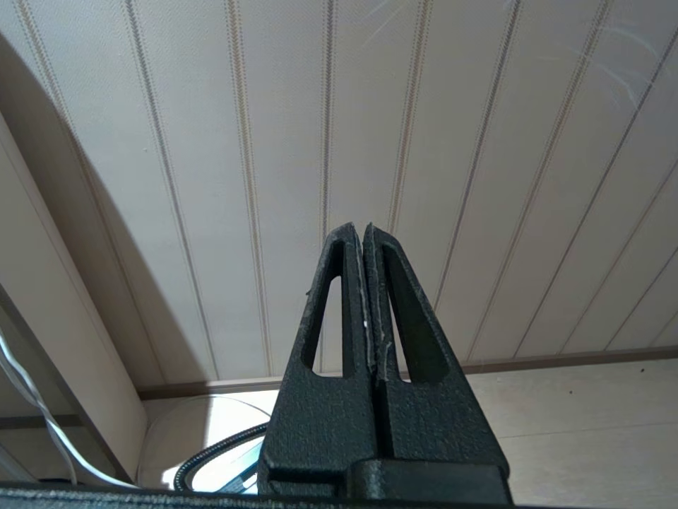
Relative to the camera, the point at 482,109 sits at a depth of 28.9 inches.
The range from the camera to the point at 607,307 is 45.6 inches.
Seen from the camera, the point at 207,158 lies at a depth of 28.7 inches.
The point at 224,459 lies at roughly 40.0 inches from the camera.
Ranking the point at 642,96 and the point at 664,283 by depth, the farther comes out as the point at 664,283.
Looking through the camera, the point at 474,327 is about 45.1 inches away.
